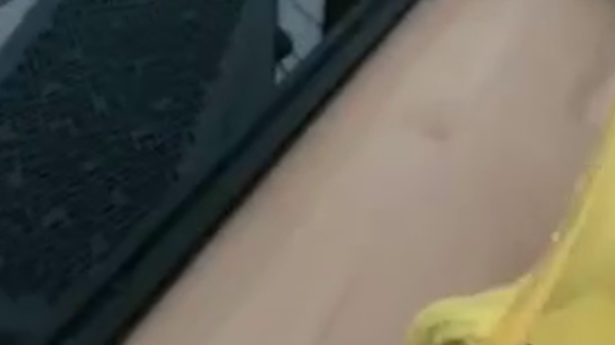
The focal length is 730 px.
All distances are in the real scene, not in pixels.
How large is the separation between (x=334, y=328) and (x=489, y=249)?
0.087 m

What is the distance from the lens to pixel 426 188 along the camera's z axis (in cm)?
35.8

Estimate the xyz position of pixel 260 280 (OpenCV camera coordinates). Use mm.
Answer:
(-19, 46, 313)

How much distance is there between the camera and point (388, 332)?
0.298 m

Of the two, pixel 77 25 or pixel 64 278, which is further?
pixel 77 25

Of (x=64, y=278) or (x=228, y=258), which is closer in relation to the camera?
(x=228, y=258)

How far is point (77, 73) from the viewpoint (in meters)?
0.812

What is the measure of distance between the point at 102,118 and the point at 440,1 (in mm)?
415

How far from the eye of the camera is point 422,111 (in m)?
0.396

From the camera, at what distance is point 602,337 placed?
30.1cm

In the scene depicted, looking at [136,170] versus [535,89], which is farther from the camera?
[136,170]

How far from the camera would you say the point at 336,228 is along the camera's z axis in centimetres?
33.6

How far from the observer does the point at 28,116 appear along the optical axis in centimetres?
76.3

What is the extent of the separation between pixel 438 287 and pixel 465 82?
148mm

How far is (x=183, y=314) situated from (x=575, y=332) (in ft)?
0.544

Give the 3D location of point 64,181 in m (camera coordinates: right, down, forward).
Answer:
(-0.217, 0.011, 0.711)

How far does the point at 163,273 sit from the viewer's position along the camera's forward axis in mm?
303

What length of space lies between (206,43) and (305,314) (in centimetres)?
60.8

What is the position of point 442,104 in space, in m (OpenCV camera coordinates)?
(0.075, -0.037, 0.403)

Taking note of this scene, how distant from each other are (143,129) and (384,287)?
1.635ft

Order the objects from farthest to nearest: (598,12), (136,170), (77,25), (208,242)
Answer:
1. (77,25)
2. (136,170)
3. (598,12)
4. (208,242)

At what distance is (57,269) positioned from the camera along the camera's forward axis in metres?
0.645

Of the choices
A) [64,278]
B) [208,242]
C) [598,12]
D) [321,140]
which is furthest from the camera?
[64,278]
